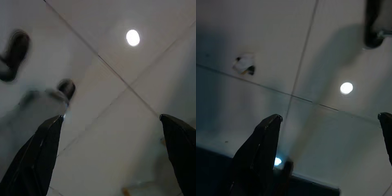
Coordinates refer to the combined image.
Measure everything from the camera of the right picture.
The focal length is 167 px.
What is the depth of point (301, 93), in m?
0.642
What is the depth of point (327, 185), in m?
0.860
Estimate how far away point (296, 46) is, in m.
0.574
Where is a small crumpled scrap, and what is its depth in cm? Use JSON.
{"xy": [243, 64], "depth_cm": 63.2}
